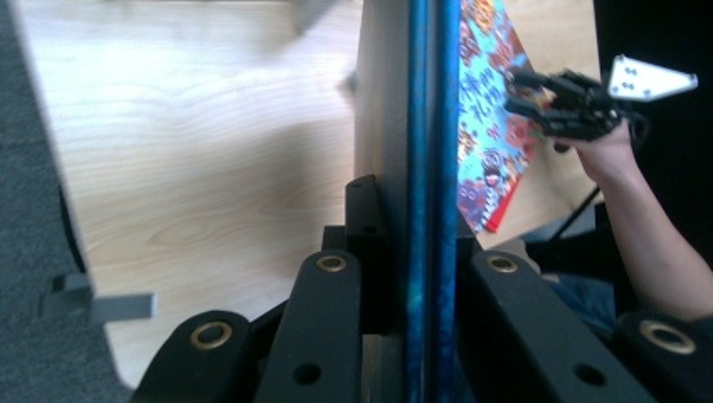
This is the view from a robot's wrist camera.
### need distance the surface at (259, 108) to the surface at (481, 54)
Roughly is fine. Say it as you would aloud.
thirty centimetres

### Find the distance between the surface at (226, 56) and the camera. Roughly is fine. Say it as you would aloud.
thirty-four centimetres

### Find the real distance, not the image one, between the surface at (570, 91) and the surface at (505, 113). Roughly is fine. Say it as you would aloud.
eight centimetres

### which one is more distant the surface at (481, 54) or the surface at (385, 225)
the surface at (481, 54)

